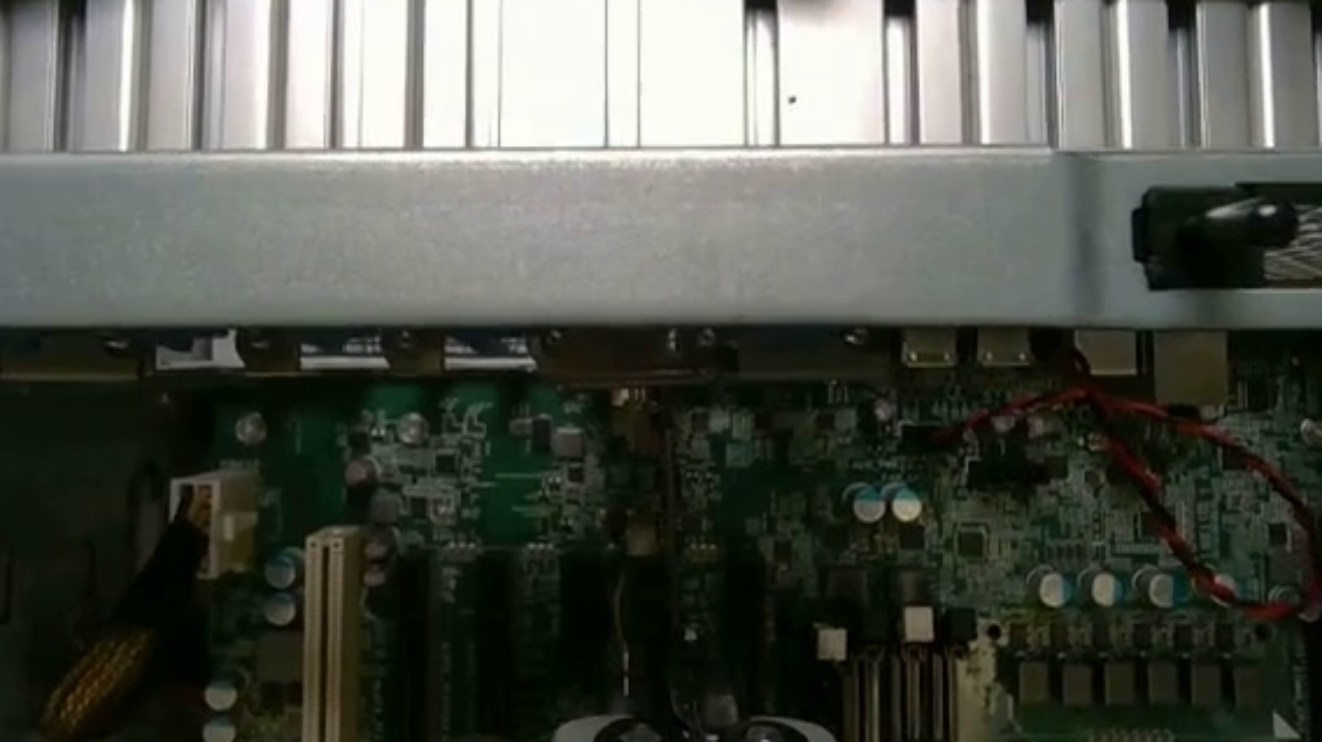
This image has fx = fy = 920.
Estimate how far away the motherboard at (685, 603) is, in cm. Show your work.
Actual span ≈ 27.5 cm
Edge pixels: (206, 594), (1316, 616)
Span in the image = √((1316 − 206)² + (616 − 594)²) = 1110 px
Depth = focal length × actual span ÷ span in the image = 920 × 27.5 ÷ 1110 = 22.8 cm
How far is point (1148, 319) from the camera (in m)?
0.084
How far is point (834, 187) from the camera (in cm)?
8.3
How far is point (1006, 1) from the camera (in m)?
0.258
